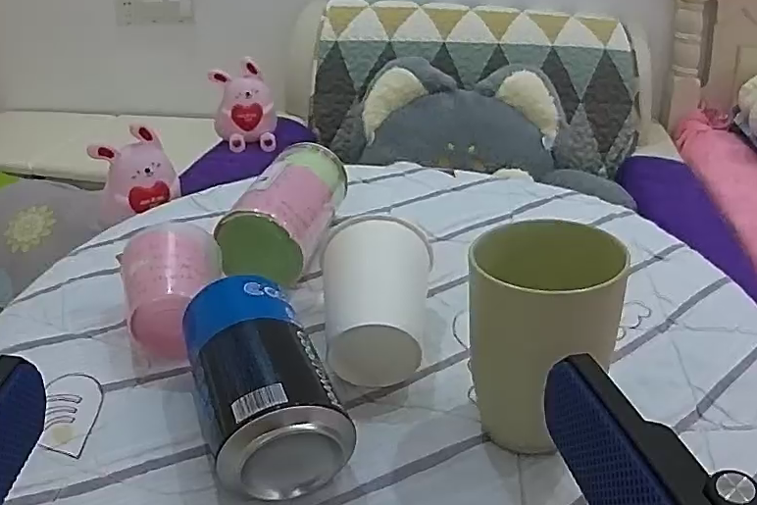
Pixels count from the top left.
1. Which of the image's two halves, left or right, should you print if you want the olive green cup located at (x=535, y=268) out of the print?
Left
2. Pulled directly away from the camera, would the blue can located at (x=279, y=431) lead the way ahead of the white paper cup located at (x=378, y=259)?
No
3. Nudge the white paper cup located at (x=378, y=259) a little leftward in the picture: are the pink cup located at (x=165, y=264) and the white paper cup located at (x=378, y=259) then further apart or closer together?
Closer together
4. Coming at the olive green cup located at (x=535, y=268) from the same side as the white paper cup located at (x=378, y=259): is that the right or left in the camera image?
Left
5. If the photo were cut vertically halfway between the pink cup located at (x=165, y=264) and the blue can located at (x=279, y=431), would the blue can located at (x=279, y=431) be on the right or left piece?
Right
